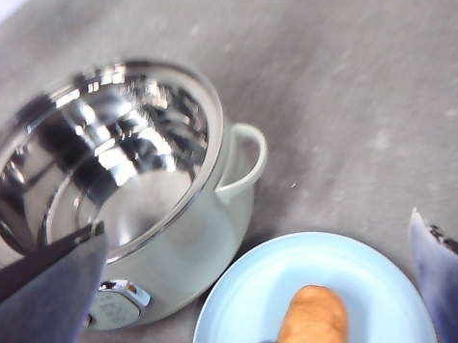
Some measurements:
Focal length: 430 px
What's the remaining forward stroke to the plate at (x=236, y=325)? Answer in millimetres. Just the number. 196
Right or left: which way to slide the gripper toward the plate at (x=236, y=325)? left
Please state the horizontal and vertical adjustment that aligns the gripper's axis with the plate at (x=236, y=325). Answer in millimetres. left by 23, down by 220
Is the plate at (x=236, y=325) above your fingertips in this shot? no
